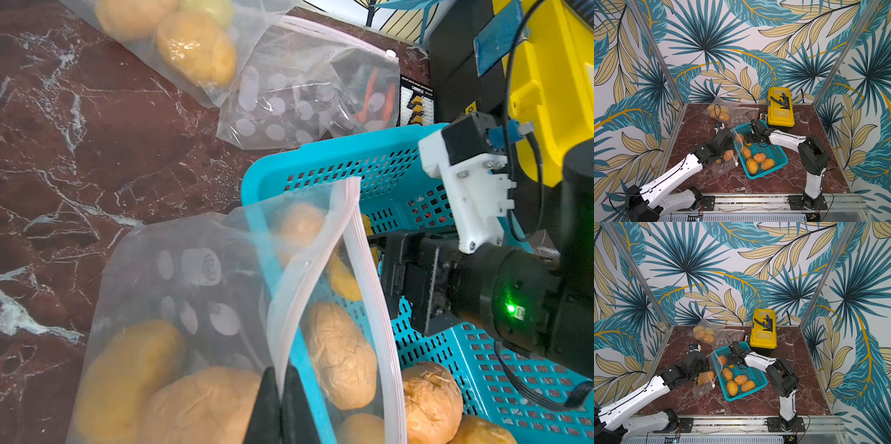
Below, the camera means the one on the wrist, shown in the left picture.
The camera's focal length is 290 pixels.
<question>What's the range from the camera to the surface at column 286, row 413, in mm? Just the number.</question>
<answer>75</answer>
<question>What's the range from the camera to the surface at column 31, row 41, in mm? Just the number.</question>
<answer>298</answer>
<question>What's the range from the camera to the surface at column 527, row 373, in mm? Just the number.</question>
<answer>314</answer>
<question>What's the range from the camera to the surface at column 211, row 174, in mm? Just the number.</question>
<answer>325</answer>
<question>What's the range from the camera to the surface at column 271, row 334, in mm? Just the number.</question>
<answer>91</answer>
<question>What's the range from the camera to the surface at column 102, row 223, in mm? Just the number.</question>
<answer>273</answer>
